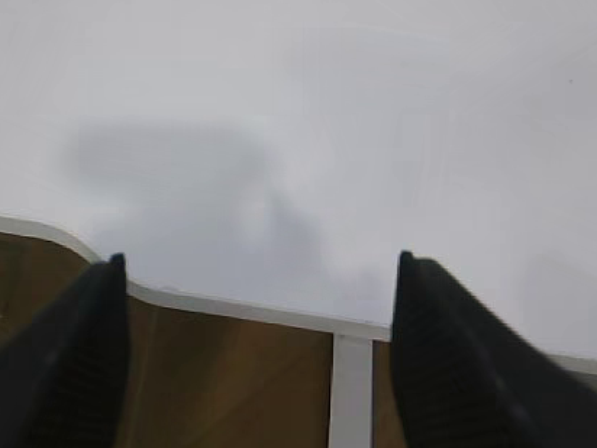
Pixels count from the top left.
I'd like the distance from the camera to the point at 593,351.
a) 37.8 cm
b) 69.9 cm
a)
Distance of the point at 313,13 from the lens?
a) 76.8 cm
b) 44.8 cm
b)
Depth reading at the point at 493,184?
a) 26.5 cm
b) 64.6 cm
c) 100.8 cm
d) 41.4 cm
d)
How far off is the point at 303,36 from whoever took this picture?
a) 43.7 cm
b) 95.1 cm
a)
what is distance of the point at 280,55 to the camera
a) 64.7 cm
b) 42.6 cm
b)
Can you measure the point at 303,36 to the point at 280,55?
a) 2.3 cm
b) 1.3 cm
a)
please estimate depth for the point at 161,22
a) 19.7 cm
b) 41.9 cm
b)
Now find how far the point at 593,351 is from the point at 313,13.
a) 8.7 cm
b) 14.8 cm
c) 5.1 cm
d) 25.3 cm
d)
